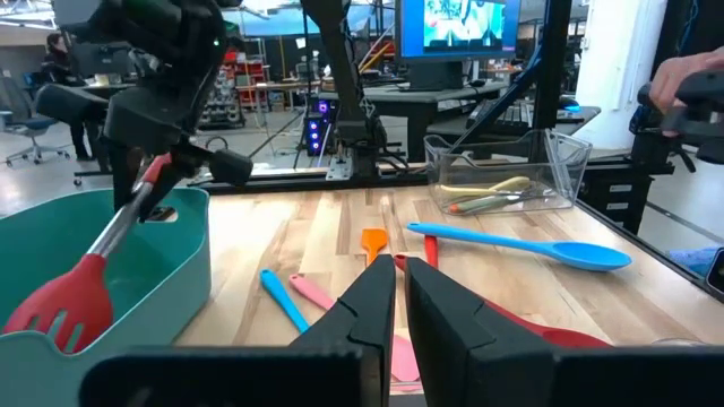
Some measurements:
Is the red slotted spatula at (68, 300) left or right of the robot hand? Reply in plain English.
From what I can see, left.

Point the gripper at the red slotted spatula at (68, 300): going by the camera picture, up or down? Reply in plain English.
Shift down.

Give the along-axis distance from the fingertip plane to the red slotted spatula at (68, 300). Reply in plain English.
13.3 cm ahead.

